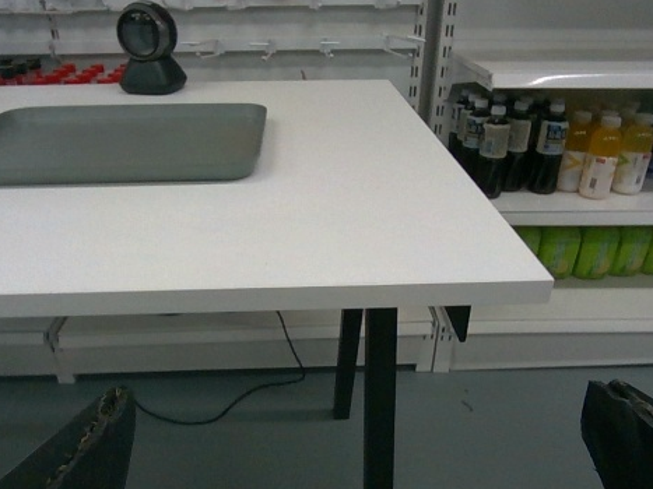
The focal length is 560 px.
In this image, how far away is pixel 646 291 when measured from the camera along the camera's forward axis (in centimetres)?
145.0

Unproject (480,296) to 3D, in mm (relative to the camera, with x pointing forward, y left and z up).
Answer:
(403, -110, -38)

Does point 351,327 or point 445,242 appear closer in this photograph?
point 445,242

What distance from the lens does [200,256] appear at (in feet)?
1.395

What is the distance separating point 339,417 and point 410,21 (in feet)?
3.170

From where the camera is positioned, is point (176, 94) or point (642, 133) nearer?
point (176, 94)

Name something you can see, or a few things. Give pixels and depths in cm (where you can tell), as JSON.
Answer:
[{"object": "white checkout", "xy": [311, 231], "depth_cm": 46.8}, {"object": "black round scanner", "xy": [150, 48], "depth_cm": 89.2}, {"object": "black cable", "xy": [249, 391]}, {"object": "silver tray", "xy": [102, 141]}]

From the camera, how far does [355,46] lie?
1.409m

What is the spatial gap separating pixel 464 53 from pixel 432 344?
0.710m

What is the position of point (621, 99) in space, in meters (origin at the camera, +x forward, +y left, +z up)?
(1.450, -0.742, 0.364)

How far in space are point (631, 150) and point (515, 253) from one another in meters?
1.057

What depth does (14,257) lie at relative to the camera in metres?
0.421

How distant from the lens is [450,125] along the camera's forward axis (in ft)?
4.988

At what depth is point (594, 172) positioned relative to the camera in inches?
51.22

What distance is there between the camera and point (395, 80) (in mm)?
1468

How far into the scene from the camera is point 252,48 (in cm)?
139.6

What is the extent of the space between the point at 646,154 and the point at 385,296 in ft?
3.857
